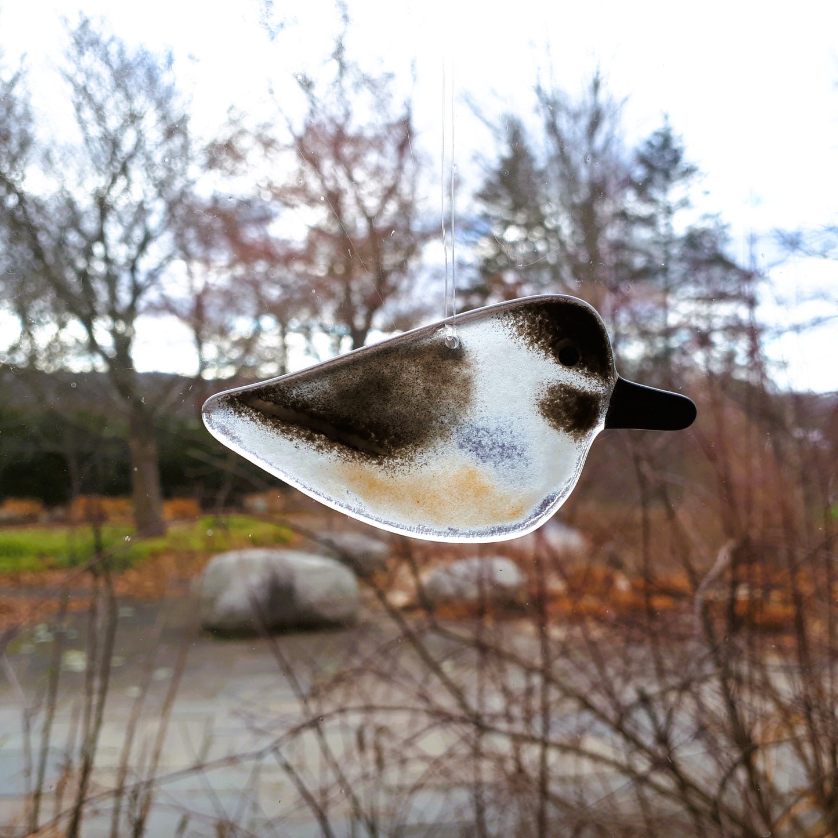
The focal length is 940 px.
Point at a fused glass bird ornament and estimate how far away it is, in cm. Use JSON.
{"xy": [448, 423], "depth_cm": 24.3}
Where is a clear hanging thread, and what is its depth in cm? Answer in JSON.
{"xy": [449, 284], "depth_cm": 31.0}
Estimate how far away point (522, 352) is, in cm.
24.5
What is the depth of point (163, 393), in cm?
31.8
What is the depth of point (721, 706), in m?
0.328
